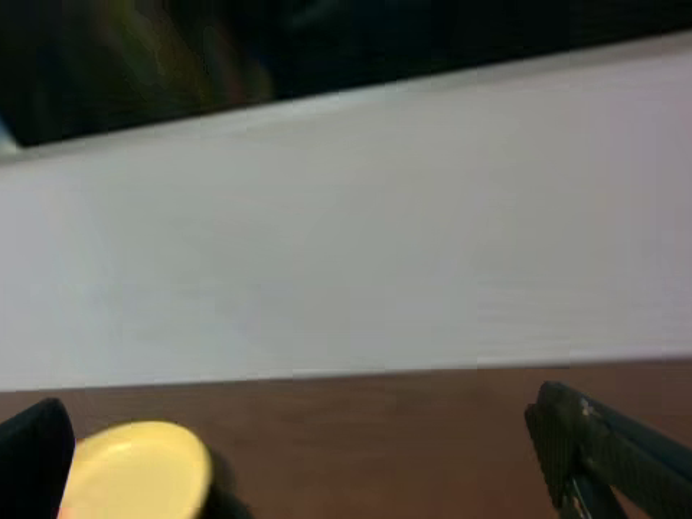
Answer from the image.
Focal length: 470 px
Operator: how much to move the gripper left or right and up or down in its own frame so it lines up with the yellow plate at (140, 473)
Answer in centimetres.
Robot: 14.9 centimetres to the left / 31.6 centimetres down
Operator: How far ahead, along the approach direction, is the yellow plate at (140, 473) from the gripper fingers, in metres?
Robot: 0.259 metres
